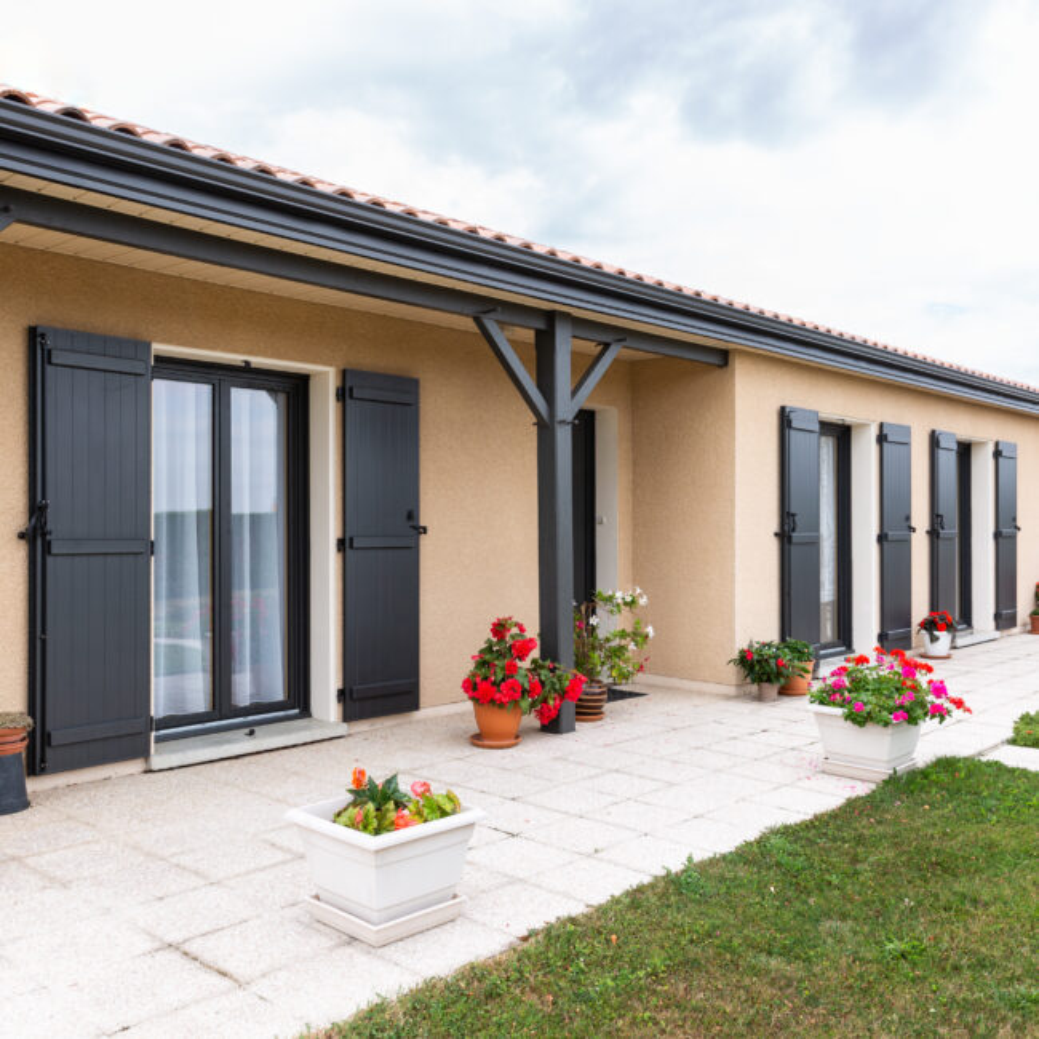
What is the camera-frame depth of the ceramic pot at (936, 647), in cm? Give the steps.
Edges: (919, 636), (953, 636)
Actual span across the view ≈ 28.4 cm
Span in the image = 953 − 919 = 34 px
Focal length ≈ 980 px
Depth = focal length × actual span / span in the image = 980 × 28.4 / 34 = 818.6 cm
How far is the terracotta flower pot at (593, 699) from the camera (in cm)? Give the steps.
Edges: (591, 682), (591, 722)
Actual span across the view ≈ 23.2 cm
Span in the image = 722 − 682 = 40 px
Depth = focal length × actual span / span in the image = 980 × 23.2 / 40 = 568.4 cm
